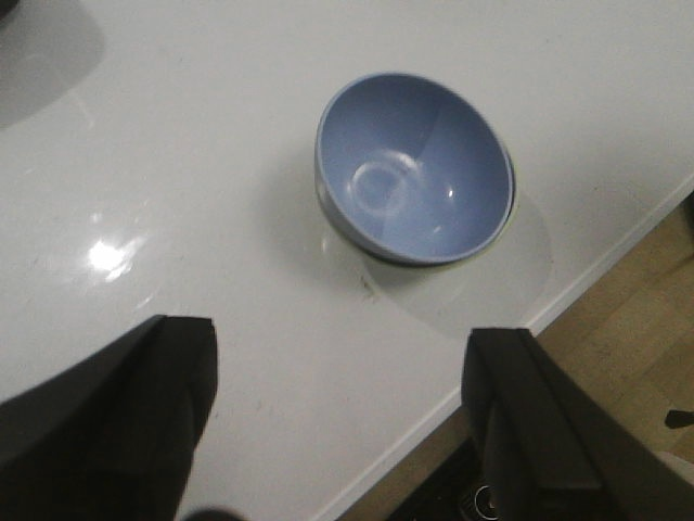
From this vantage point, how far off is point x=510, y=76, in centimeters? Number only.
45.4
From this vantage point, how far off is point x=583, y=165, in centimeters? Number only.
42.1
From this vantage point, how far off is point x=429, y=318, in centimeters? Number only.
37.4
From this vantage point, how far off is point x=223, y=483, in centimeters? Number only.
33.3
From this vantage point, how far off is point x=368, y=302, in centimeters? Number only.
37.8
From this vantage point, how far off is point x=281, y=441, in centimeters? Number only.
34.3
